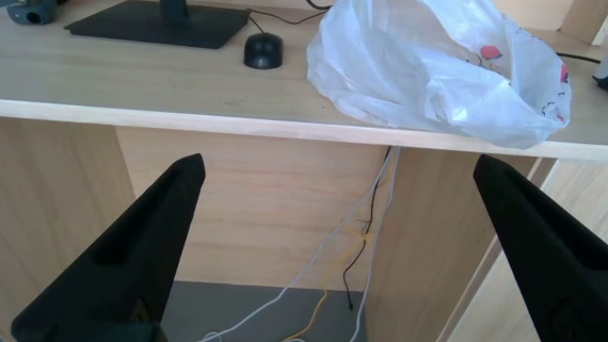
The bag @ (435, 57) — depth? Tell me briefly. The depth is 26.0 cm.
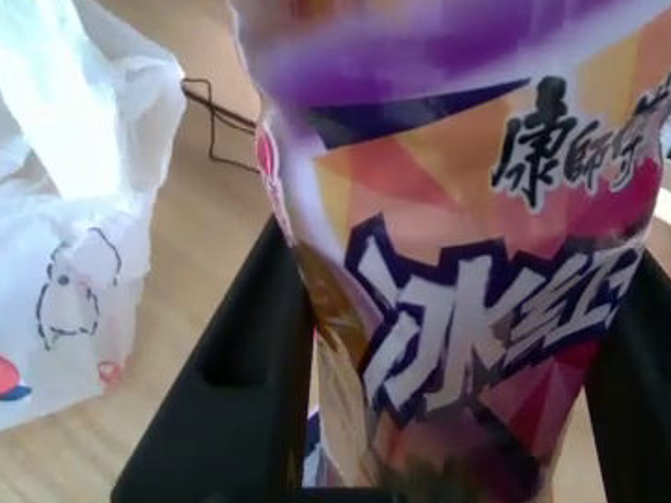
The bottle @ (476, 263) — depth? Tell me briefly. The depth is 7.1 cm.
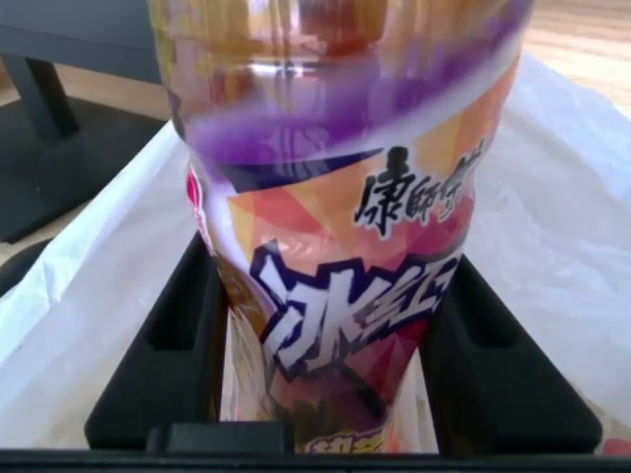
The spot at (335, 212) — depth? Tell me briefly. The depth is 6.6 cm.
